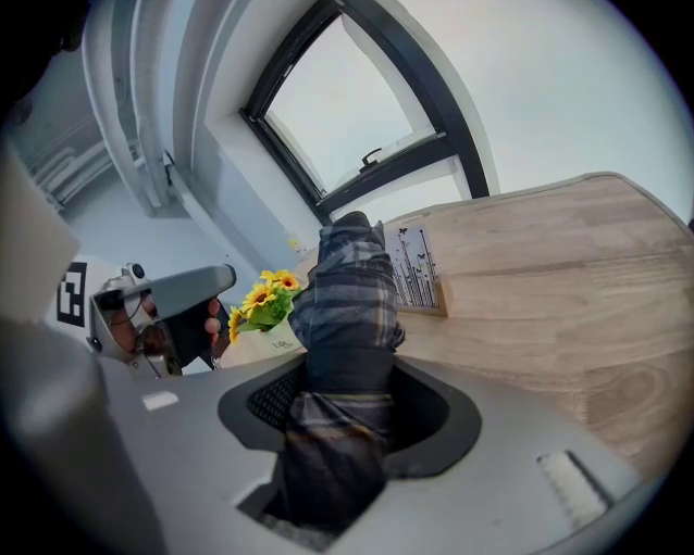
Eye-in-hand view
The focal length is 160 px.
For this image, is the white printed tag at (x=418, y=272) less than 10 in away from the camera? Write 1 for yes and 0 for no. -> 1
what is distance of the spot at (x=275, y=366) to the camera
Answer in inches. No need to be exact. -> Roughly 3 in
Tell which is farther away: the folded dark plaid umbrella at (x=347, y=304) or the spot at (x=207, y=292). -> The spot at (x=207, y=292)
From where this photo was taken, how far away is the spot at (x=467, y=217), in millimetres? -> Roughly 332 mm
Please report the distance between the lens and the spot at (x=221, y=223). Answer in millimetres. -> Roughly 1233 mm
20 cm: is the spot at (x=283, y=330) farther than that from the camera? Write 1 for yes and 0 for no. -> 1
